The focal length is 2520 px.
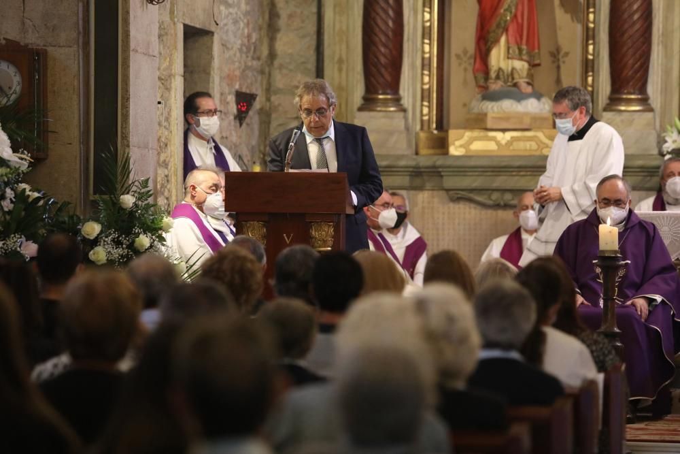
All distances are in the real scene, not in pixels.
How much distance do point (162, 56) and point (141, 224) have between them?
6272 millimetres

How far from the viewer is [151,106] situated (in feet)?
55.4

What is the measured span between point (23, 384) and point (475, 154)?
741 inches

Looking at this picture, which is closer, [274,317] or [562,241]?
[274,317]

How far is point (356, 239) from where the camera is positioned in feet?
44.7

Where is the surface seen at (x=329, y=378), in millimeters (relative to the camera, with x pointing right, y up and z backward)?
(-30, -432, -7195)

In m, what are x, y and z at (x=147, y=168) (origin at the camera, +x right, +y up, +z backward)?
(-1.29, 0.39, -16.87)

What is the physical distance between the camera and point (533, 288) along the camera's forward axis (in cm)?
880

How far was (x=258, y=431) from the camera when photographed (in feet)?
14.7

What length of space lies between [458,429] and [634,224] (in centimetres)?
1022

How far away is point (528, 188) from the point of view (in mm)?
23781

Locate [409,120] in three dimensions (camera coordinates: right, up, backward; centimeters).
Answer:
(68, 106, -2489)

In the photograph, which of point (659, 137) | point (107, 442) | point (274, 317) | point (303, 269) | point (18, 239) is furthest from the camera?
point (659, 137)

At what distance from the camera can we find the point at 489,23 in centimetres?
2483

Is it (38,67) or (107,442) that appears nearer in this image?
(107,442)

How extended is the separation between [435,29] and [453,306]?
19209mm

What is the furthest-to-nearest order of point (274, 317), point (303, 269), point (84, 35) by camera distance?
point (84, 35) > point (303, 269) > point (274, 317)

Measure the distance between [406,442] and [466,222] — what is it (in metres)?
19.6

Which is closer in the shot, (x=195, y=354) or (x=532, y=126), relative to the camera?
(x=195, y=354)

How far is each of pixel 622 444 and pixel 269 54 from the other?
15533 mm

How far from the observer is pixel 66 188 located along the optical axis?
16.2m

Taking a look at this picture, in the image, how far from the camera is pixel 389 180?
24.2m

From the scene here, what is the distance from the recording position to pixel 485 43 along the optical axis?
82.4 ft
